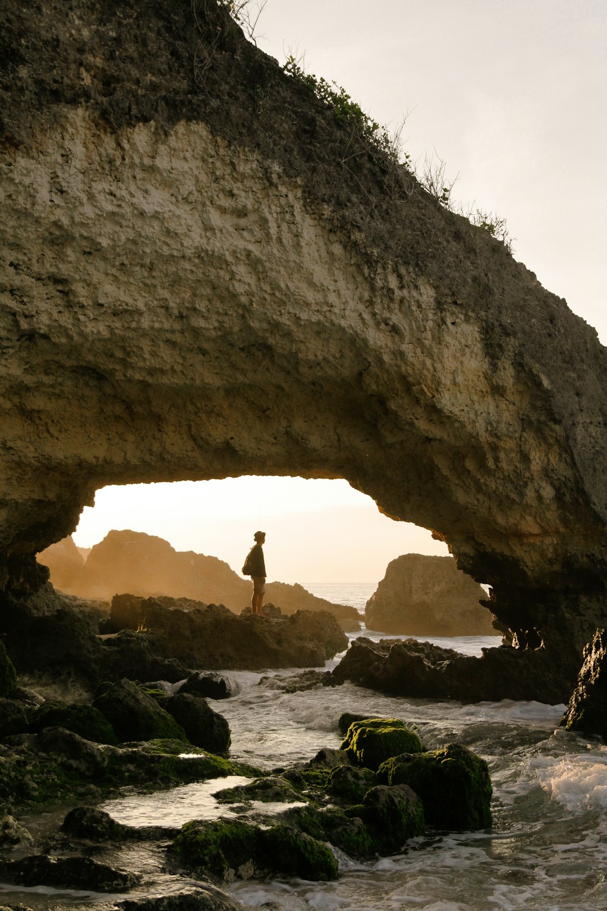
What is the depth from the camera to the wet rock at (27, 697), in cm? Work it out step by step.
Edge pixels: (12, 690), (42, 703)
Physical span across the line of sight ≈ 32.5 cm
Span in the image = √((42 − 12)² + (703 − 690)²) = 33 px
Focal length ≈ 740 px
Distance from the camera = focal length × physical span / span in the image = 740 × 32.5 / 33 = 728.8 cm
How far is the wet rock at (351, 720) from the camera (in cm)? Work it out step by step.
Edge pixels: (342, 734), (369, 716)
Physical span across the line of sight ≈ 37.2 cm
Span in the image = √((369 − 342)² + (734 − 716)²) = 32 px
Distance from the camera = focal length × physical span / span in the image = 740 × 37.2 / 32 = 860.3 cm
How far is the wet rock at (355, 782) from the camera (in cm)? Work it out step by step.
Edge pixels: (326, 784), (377, 784)
Physical span across the line of sight ≈ 38.7 cm
Span in the image = 377 − 326 = 51 px
Distance from the camera = focal length × physical span / span in the image = 740 × 38.7 / 51 = 561.5 cm
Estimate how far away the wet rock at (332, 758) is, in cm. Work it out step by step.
Edge pixels: (310, 759), (349, 764)
Physical span across the line of sight ≈ 34.4 cm
Span in the image = √((349 − 310)² + (764 − 759)²) = 39 px
Distance from the camera = focal length × physical span / span in the image = 740 × 34.4 / 39 = 652.7 cm
